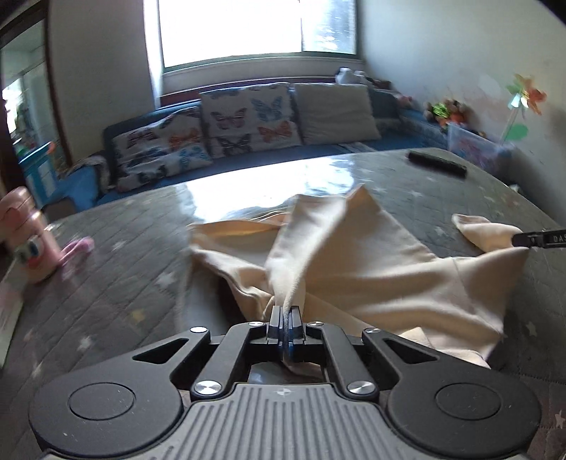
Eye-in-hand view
the depth at the surface at (202, 188) in centimetres?

48.2

Relative to the camera, is the surface at (321, 219) farther off than the surface at (110, 140)?

no

Is the surface at (195, 46) at less than 370 centimeters from the camera?

yes

Can you measure the surface at (214, 75) to the surface at (110, 140) in centimetres?

116.8

